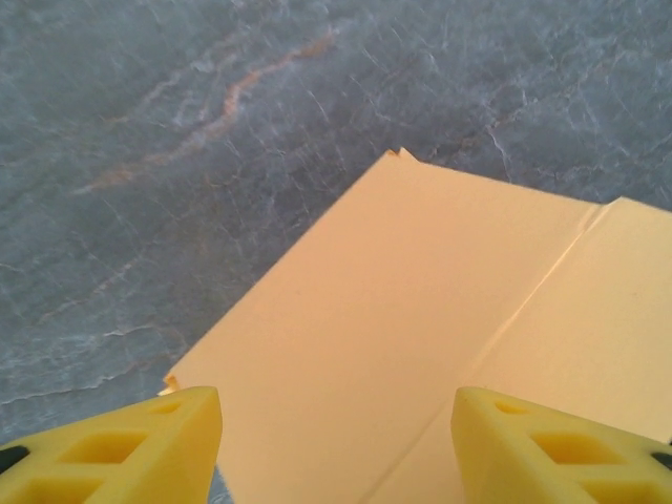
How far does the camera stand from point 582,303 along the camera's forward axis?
12.4 centimetres

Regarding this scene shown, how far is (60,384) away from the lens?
0.672 ft

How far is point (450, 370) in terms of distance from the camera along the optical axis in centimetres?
13.1

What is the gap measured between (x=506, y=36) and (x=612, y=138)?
95 mm

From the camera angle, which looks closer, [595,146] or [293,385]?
[293,385]

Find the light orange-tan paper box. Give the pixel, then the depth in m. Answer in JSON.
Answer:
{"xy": [420, 347], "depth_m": 0.139}

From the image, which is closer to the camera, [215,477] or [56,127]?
[215,477]

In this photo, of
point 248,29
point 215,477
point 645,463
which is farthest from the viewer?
point 248,29

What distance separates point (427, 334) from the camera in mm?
141

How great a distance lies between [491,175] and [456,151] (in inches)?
1.03

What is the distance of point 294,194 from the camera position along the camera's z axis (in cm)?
23.4

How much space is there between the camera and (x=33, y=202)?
218mm

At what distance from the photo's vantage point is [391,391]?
0.134 m

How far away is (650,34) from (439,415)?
0.312 metres

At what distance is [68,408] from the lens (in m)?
0.203

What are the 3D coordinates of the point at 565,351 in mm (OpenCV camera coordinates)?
(69, 29, 121)

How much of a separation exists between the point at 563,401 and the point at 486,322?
0.031 meters

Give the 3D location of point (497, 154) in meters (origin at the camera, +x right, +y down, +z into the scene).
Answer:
(0.102, -0.060, 0.252)
